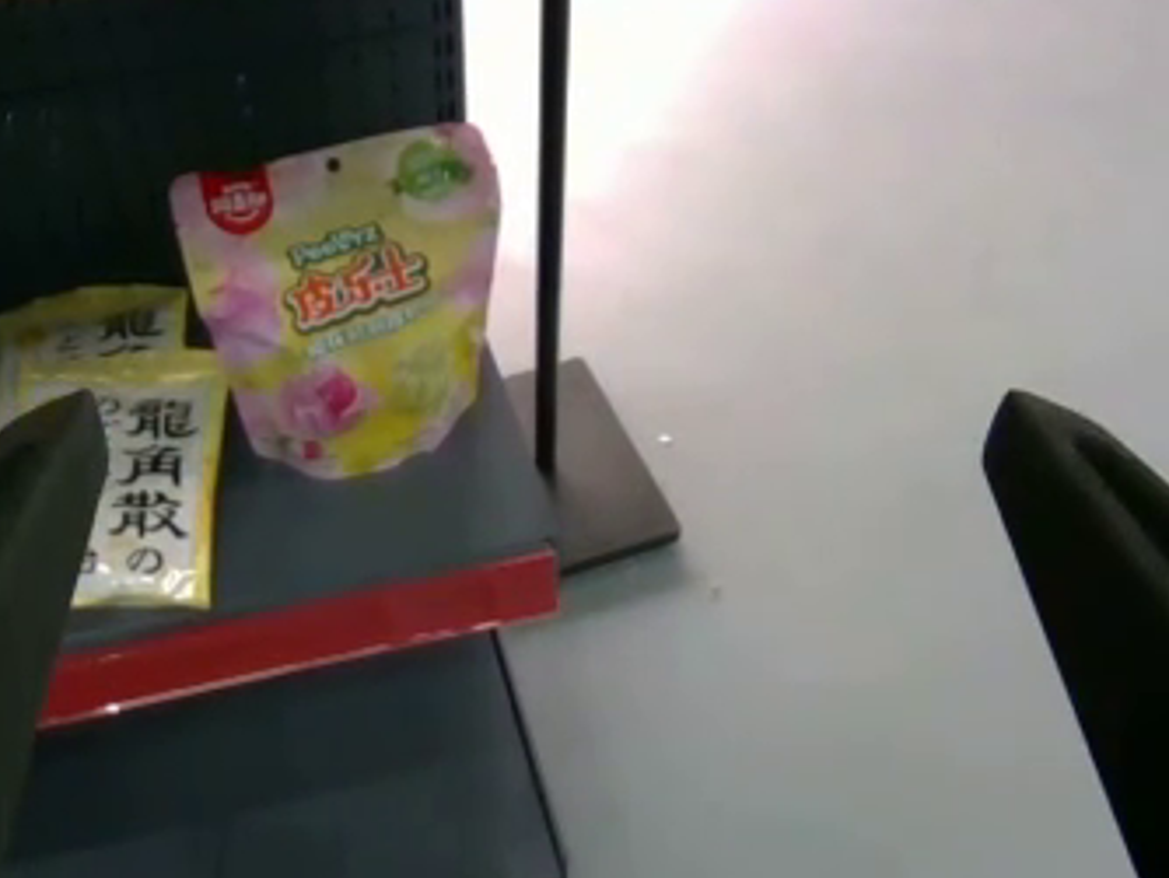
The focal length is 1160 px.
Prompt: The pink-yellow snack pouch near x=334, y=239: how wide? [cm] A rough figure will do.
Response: 16

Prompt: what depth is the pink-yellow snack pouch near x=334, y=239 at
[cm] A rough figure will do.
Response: 62

